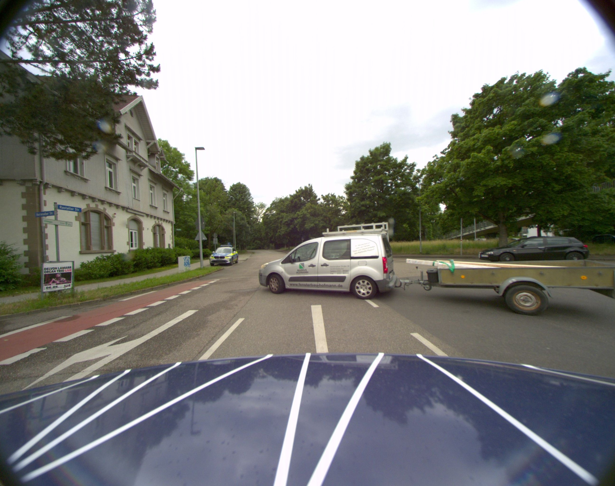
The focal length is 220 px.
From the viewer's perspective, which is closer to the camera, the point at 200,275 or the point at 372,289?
the point at 372,289

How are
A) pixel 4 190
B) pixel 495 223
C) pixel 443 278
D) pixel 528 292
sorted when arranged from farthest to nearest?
pixel 495 223 > pixel 4 190 > pixel 443 278 > pixel 528 292

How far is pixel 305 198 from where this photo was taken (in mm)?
43899

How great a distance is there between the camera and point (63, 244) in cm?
1107

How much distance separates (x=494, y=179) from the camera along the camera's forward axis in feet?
46.8

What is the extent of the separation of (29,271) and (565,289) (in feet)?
59.1

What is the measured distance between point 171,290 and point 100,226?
32.1 feet

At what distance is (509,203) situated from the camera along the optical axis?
1594cm

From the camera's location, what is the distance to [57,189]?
10.6 meters

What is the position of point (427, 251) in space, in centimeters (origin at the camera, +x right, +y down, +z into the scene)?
(1176, 61, 2142)

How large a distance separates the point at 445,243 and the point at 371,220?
964 cm

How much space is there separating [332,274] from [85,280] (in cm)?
1246

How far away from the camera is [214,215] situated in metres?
36.8

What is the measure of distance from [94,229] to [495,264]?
24542 mm

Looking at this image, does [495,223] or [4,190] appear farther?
[495,223]

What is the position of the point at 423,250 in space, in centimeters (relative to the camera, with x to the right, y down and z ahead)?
(1265, 51, 2387)

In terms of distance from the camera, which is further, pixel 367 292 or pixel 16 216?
pixel 16 216

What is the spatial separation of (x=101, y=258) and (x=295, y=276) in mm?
13421

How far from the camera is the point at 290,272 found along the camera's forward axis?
6305mm

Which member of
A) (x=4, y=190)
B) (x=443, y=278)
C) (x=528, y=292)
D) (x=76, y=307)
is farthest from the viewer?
(x=4, y=190)

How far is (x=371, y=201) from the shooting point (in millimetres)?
22763

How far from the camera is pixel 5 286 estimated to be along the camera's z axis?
318 inches

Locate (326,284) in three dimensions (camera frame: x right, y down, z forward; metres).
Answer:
(0.46, 1.05, 5.74)
